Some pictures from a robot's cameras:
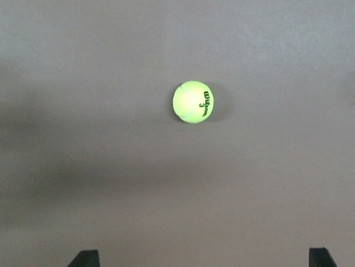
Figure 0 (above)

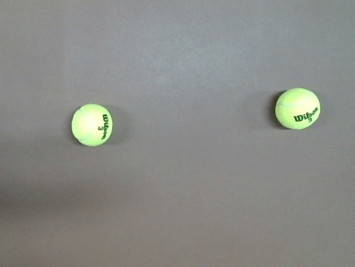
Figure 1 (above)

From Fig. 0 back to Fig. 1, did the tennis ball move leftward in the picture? yes
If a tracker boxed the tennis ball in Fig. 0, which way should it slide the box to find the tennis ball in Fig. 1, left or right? left
